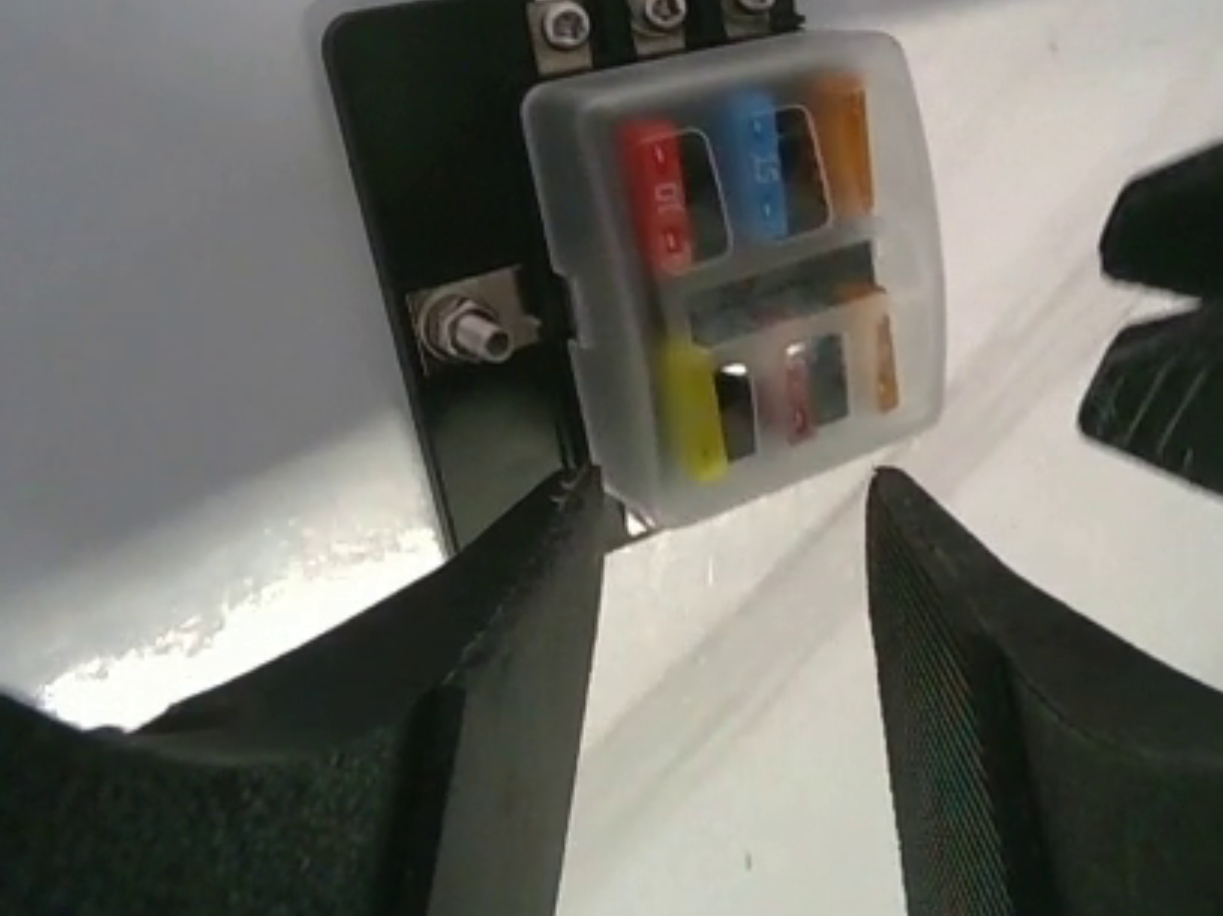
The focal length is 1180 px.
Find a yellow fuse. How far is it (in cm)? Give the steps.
Location: (689, 403)
Endpoints: (681, 345), (701, 478)
Size in pixels = sqrt((701 - 681)^2 + (478 - 345)^2) = 134 px
True size ≈ 1.9 cm
Depth = focal length * true size / size in pixels = 1180 * 1.9 / 134 = 16.7 cm
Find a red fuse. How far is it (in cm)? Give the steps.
Location: (650, 142)
Endpoints: (645, 121), (666, 270)
Size in pixels = sqrt((666 - 645)^2 + (270 - 121)^2) = 150 px
True size ≈ 1.9 cm
Depth = focal length * true size / size in pixels = 1180 * 1.9 / 150 = 14.9 cm
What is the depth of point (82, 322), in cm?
14.1
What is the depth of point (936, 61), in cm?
20.0
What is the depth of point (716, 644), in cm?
20.2
